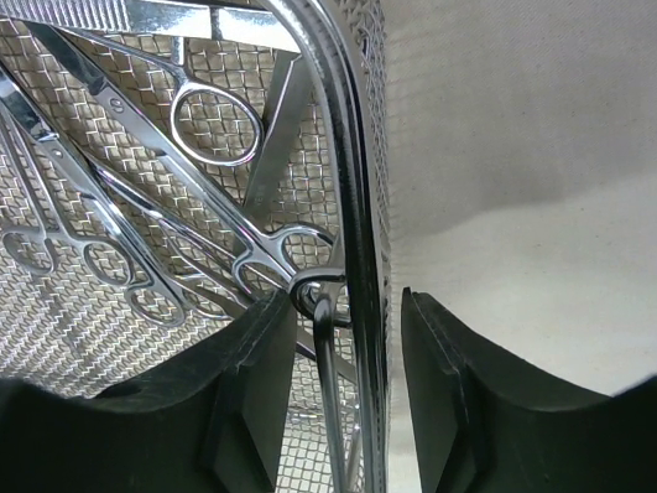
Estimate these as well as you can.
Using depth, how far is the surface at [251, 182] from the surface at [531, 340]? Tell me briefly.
~0.122 m
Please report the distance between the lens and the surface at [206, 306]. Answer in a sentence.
That's 0.218 m.
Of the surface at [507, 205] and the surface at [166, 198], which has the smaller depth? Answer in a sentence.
The surface at [507, 205] is nearer the lens.
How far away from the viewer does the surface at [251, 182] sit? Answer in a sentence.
The camera is 0.166 m from the surface at [251, 182].
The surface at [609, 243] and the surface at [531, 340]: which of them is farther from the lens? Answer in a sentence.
The surface at [531, 340] is deeper.
